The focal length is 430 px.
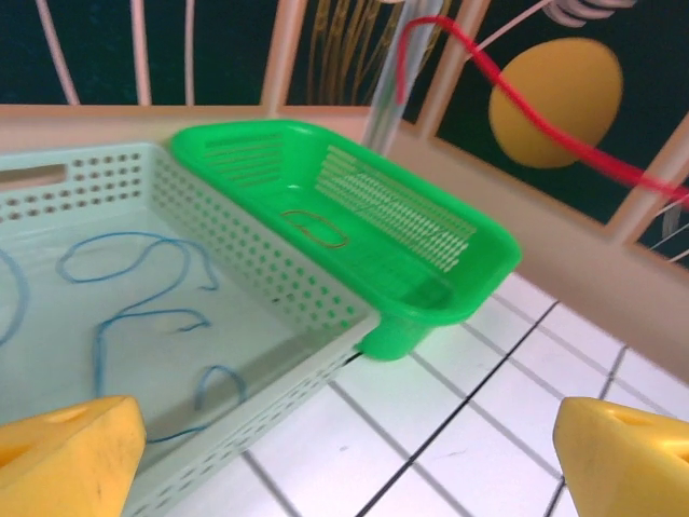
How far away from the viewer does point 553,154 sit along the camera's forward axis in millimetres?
631

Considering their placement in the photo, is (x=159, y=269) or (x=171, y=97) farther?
(x=171, y=97)

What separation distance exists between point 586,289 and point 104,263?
64.4cm

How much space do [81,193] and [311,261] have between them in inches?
10.21

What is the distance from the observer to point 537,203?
661 mm

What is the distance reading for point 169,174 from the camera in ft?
1.500

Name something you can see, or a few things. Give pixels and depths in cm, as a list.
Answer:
- green basket [399,216]: 57.7 cm

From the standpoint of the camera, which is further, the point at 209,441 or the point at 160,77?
the point at 160,77

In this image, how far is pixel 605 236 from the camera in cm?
61.0

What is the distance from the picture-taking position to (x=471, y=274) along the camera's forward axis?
515 mm

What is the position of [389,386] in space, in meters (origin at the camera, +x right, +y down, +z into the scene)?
(0.042, 0.118, 0.391)

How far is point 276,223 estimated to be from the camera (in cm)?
37.8

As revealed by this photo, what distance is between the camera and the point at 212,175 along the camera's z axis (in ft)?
1.368

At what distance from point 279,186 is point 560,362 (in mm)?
437

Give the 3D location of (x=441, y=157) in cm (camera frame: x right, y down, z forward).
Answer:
(17.0, -17.8, 75.0)

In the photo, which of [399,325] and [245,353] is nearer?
[399,325]

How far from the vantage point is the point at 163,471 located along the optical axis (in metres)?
0.199

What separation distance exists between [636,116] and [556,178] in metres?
0.123
